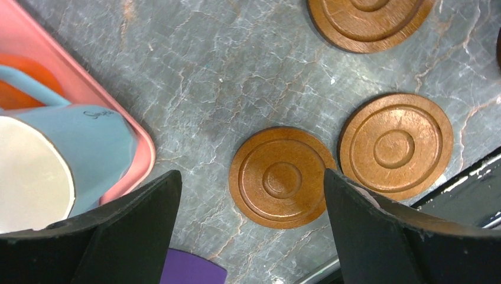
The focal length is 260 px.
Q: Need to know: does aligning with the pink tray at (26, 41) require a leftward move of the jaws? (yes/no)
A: yes
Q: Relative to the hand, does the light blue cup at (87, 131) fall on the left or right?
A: left
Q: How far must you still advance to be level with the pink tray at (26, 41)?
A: 14.5 centimetres
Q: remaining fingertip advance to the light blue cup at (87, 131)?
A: 4.1 centimetres
